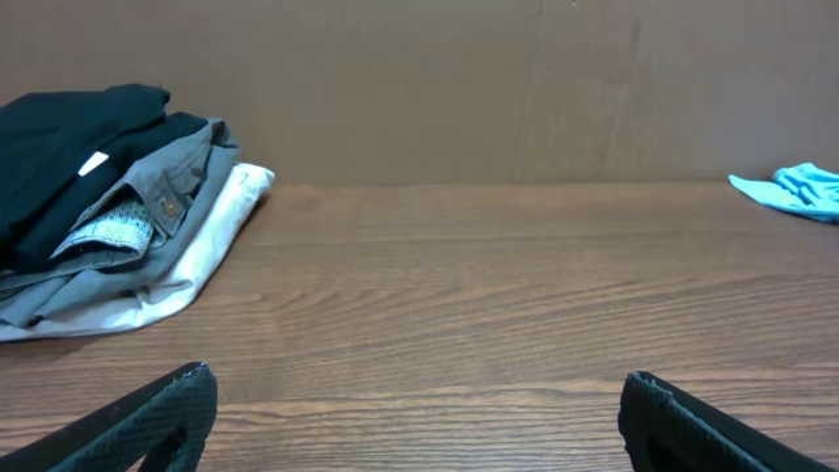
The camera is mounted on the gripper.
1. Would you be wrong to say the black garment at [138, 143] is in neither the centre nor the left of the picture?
yes
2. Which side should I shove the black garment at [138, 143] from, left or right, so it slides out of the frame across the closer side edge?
right
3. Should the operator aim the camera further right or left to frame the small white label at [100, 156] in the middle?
left
